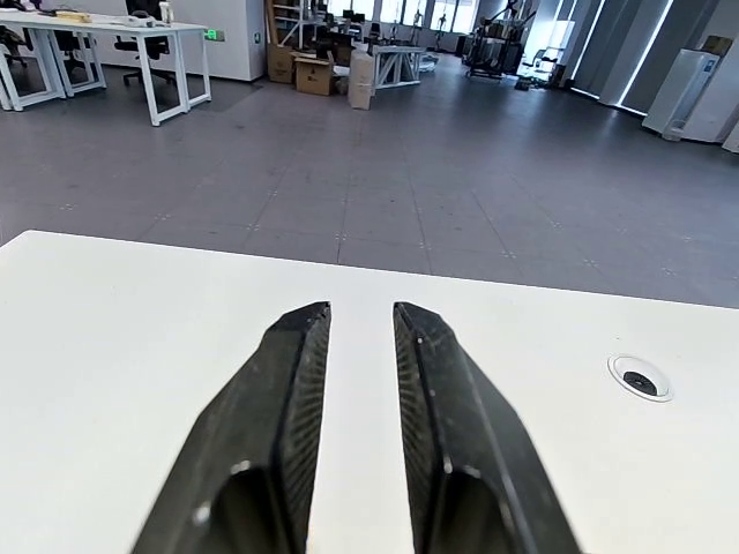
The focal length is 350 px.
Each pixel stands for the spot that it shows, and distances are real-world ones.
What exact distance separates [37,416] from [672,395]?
0.54 m

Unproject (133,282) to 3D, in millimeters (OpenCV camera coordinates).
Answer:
(-248, -14, 369)

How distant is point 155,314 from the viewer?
1.107 feet

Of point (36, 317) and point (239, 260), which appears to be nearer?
point (36, 317)

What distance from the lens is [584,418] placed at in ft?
0.99

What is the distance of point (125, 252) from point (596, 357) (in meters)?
0.53

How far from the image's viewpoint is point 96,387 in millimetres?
272

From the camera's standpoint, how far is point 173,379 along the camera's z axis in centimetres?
28.6

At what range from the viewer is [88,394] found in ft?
0.88

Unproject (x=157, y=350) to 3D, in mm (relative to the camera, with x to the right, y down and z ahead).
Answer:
(-184, 48, 306)

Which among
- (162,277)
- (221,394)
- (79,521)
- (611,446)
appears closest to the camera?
(221,394)

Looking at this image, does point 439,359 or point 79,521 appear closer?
point 439,359

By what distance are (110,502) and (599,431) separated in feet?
1.19

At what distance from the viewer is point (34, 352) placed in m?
0.29

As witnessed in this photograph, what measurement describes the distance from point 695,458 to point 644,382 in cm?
7.6

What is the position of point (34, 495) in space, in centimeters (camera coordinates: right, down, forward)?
(-20.6, 12.3, 21.0)

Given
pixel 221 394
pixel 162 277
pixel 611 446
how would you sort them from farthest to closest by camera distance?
pixel 162 277, pixel 611 446, pixel 221 394

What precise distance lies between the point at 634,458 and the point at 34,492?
0.42 meters

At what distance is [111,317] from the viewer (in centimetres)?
32.8

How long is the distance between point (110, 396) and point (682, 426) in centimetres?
47.8

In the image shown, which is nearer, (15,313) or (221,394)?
(221,394)

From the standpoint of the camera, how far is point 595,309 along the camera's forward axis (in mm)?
426

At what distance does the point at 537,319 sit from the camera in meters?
0.40
